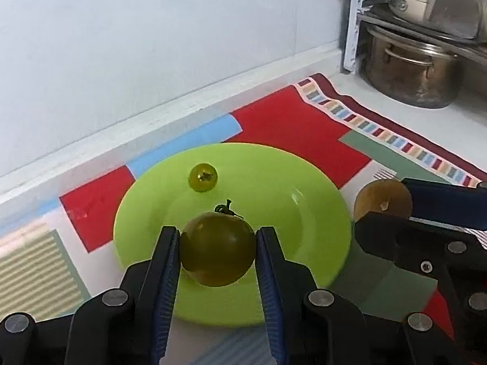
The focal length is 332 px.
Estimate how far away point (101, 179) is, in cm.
35.7
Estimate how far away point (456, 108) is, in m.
0.49
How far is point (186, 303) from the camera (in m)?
0.24
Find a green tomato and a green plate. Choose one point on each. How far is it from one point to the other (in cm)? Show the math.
Green tomato: pixel (217, 248), depth ≈ 11.0 cm
Green plate: pixel (297, 217), depth ≈ 31.3 cm
Gap across the image ≈ 8.3 cm
Depth gap = 31.3 − 11.0 = 20.3 cm
Straight-line distance = √(gap across the image² + depth gap²) = √(8.3² + 20.3²) = 21.9 cm
